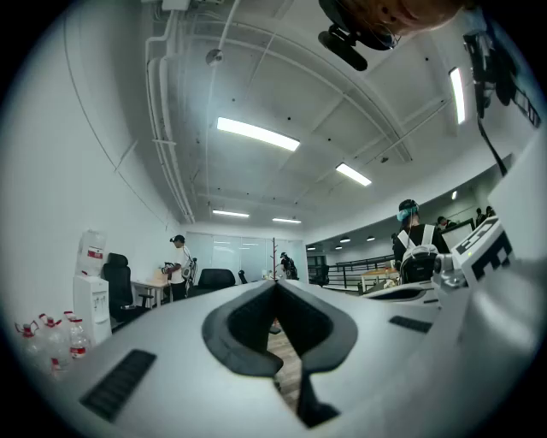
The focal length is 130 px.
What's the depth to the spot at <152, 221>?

About 2.14 m.

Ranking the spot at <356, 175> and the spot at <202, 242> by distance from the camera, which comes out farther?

The spot at <202, 242>.

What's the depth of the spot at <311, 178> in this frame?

About 3.81 m.

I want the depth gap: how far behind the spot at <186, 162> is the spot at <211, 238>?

About 1.74 m.

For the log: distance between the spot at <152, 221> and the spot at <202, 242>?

About 2.34 m.

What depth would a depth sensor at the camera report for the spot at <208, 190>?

About 3.14 m.

